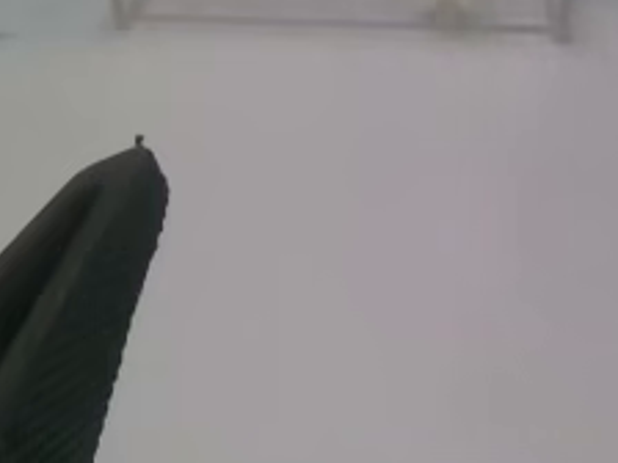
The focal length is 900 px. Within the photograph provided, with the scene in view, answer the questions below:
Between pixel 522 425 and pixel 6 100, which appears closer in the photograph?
pixel 522 425

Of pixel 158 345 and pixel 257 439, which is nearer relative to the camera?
pixel 257 439

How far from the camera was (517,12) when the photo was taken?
18.55 inches

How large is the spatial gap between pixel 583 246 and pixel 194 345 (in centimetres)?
14.7

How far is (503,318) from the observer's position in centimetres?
30.4

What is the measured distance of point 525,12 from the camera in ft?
1.548

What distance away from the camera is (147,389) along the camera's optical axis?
293 mm

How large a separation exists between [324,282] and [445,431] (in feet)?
0.253

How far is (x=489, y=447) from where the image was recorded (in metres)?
0.265

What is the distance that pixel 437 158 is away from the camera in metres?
0.379

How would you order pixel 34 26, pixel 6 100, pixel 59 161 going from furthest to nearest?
pixel 34 26 → pixel 6 100 → pixel 59 161

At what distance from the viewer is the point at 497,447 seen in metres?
0.264

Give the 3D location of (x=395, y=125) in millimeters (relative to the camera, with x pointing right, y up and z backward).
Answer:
(40, 47, -399)

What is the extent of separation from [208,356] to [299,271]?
49mm

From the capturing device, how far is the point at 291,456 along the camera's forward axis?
0.269m

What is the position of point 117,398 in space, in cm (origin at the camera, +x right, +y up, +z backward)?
(-6.0, -5.3, -29.6)

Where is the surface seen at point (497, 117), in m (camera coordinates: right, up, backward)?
(0.087, 0.052, -0.401)

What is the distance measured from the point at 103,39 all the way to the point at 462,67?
18.3cm

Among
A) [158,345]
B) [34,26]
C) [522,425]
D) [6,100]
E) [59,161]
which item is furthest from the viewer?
[34,26]

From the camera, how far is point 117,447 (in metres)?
0.276

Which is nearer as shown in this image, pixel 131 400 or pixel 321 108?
pixel 131 400

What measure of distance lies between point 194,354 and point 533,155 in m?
0.169

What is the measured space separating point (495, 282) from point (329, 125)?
121 mm
